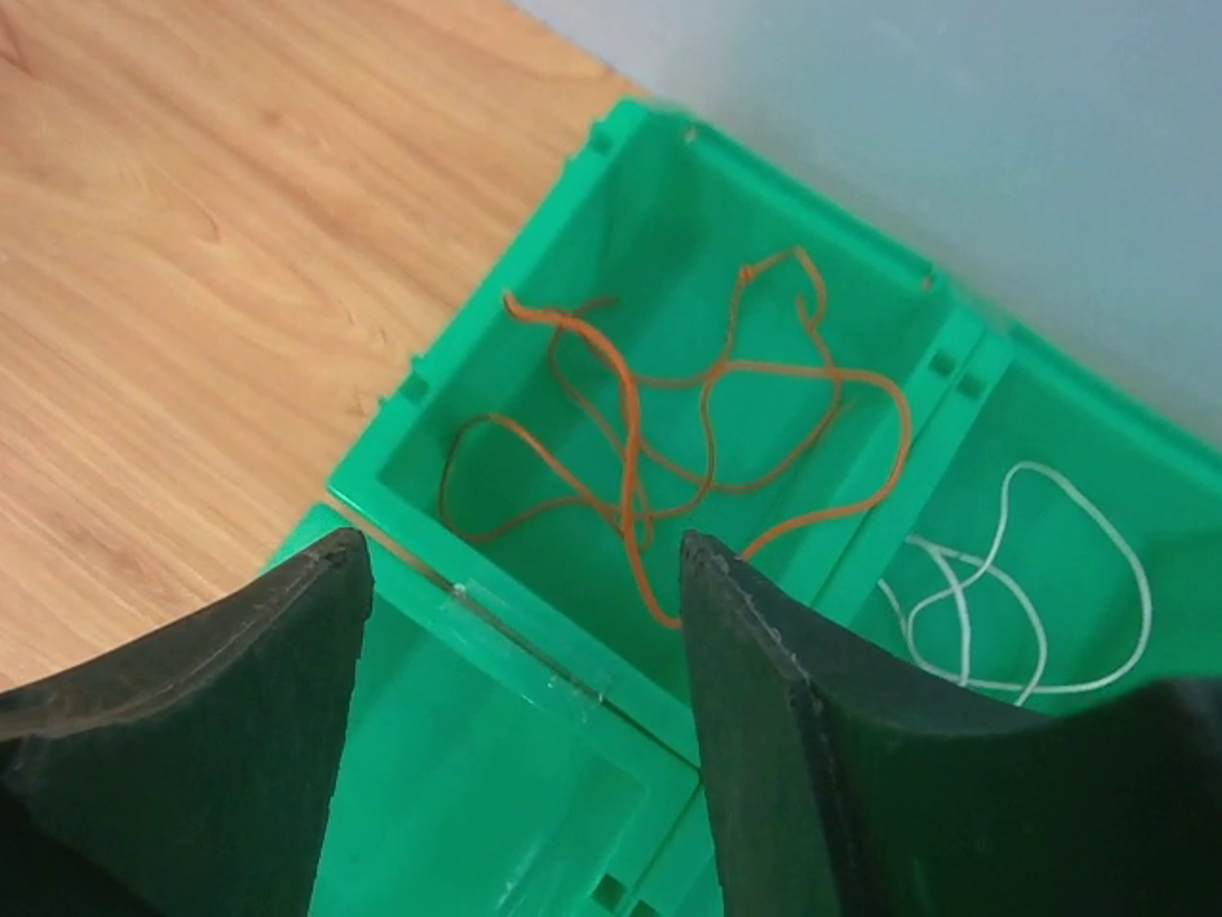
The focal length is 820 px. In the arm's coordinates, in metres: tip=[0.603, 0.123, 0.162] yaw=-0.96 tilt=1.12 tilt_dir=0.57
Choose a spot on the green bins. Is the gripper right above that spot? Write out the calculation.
Green bins: at (522, 621)
Spot straight below the gripper: (515, 582)
Offset right in the image: about 0.002 m
Offset up in the image: about -0.010 m
Image right, in the arm's axes = (cos(yaw), sin(yaw)) = (cos(-0.96), sin(-0.96)) = (0.574, -0.819)
Image up, in the arm's axes = (-sin(yaw), cos(yaw)) = (0.819, 0.574)
Move = offset right * image right + offset up * image up = 0.002 * (0.574, -0.819) + (-0.010) * (0.819, 0.574) = (-0.007, -0.007) m
Target = tip + move = (0.603, 0.123) + (-0.007, -0.007) = (0.596, 0.116) m
Length of the move = sqrt((-0.007)^2 + (-0.007)^2) = 0.010 m
Lined up (within 0.02 m)? 0.010 < 0.02, so yes
